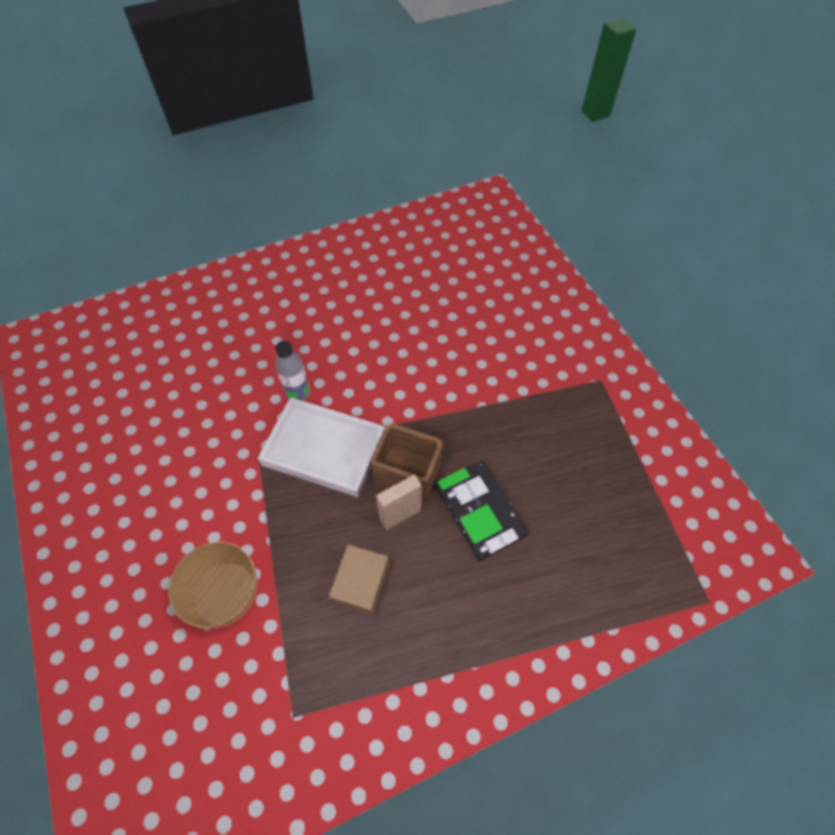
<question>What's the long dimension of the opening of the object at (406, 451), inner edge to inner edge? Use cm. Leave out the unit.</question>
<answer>9.0</answer>
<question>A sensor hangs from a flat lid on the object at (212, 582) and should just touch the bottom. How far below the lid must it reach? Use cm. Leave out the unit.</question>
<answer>6.5</answer>
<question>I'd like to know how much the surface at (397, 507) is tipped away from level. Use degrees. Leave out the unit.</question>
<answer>89</answer>
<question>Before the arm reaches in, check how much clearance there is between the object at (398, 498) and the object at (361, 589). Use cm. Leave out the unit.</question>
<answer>5.6</answer>
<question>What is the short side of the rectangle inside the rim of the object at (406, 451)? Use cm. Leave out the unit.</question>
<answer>7.1</answer>
